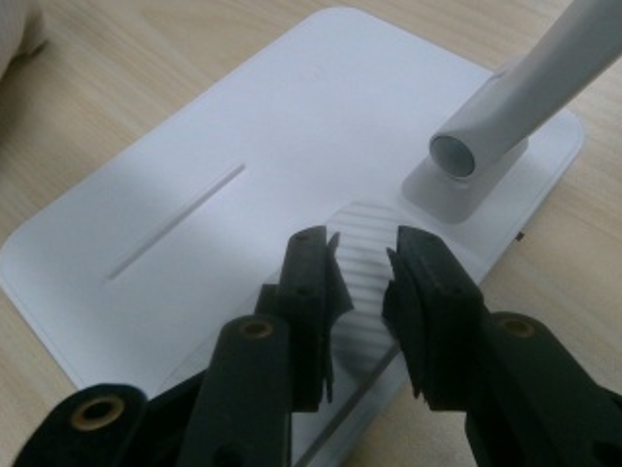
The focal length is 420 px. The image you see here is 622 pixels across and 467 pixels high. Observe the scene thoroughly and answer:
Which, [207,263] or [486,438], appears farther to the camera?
[207,263]

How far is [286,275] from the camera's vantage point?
8.0cm

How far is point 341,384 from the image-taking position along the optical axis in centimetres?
10.6

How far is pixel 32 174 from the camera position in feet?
0.538

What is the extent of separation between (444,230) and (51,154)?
151mm

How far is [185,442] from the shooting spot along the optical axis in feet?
0.157

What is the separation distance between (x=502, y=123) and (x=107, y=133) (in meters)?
0.148

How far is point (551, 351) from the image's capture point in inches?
2.42

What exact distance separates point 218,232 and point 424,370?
0.081 metres

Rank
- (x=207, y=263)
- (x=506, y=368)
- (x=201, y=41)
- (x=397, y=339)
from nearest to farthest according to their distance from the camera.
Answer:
(x=506, y=368), (x=397, y=339), (x=207, y=263), (x=201, y=41)

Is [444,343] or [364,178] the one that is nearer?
[444,343]

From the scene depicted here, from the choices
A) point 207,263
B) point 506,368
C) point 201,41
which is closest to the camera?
point 506,368

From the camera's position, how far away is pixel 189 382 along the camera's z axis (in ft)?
0.219

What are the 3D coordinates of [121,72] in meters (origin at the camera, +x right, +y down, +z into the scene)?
(-0.084, -0.071, 0.189)

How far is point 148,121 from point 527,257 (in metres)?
0.153

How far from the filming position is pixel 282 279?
3.11 inches

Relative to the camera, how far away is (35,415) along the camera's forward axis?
12.3 centimetres

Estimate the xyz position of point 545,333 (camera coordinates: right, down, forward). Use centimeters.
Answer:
(3.7, 1.6, 6.6)

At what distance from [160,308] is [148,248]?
2.1 centimetres

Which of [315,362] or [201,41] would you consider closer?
[315,362]

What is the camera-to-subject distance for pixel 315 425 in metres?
0.099

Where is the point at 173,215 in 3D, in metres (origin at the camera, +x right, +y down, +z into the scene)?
(-0.044, -0.006, 0.138)

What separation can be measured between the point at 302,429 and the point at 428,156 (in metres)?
0.094
